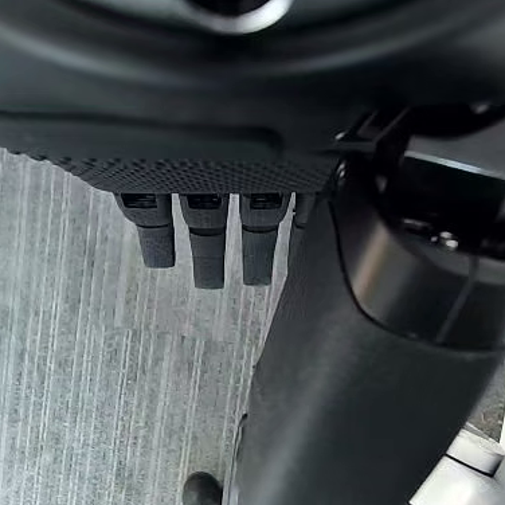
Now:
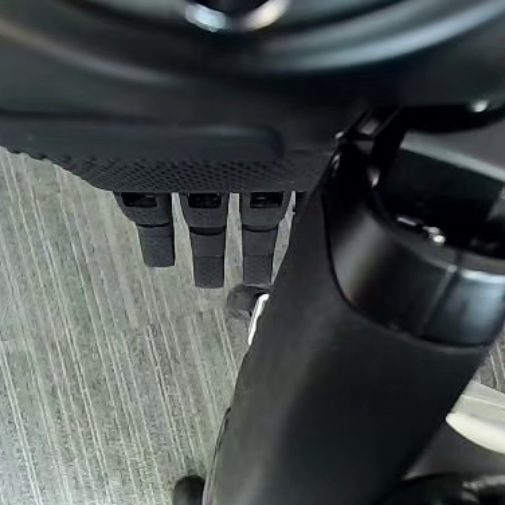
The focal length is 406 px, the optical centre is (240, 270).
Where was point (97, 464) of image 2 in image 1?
[37, 435]
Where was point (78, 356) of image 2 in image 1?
[56, 331]
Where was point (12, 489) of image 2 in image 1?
out of view
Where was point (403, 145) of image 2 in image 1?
on the gripper
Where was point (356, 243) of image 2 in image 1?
moved
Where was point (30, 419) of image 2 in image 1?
out of view
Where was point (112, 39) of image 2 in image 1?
on the gripper
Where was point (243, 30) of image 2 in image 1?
moved
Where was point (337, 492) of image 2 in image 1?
on the gripper
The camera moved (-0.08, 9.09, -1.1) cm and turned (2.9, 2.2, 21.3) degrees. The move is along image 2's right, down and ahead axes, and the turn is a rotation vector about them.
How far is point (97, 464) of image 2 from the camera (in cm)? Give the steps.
Match in image 1: (37, 435)
Lens distortion: small
With the camera's turn undone = (37, 435) rotated by (-2.9, -2.2, -21.3) degrees = (93, 531)
Shift in y = 531 - 464 = 67 px
Pixels from centre = 531 - 270 = 261 px
Depth = (focal length × move down - pixels from centre × move ahead) / shift = (406 × 9.09 - 261 × (-1.1)) / 67 = (3690.54 - (-287.1)) / 67 = 3977.64 / 67 = 59.4 cm
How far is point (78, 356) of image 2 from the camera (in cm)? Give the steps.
Match in image 1: (56, 331)
Lens distortion: small
With the camera's turn undone = (56, 331) rotated by (-2.9, -2.2, -21.3) degrees = (75, 421)
Shift in y = 421 - 356 = 65 px
Pixels from centre = 421 - 270 = 151 px
Depth = (focal length × move down - pixels from centre × move ahead) / shift = (406 × 9.09 - 151 × (-1.1)) / 65 = (3690.54 - (-166.1)) / 65 = 3856.64 / 65 = 59.3 cm
